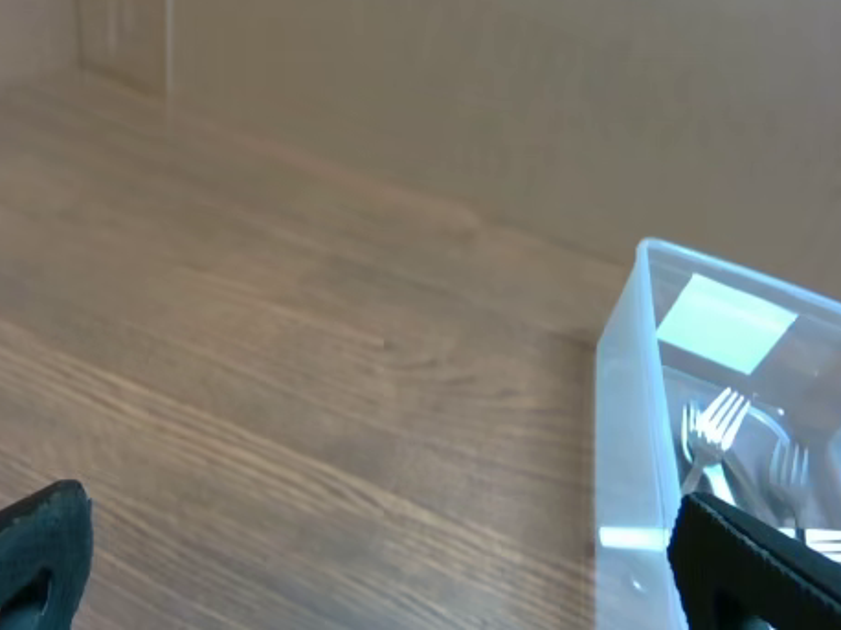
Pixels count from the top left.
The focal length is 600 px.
The arm's lateral step to align the jaws with the metal fork at pixel (720, 419) is 25.8 centimetres to the right.
To be level with the metal fork at pixel (720, 419), the gripper must still advance 30.0 centimetres.
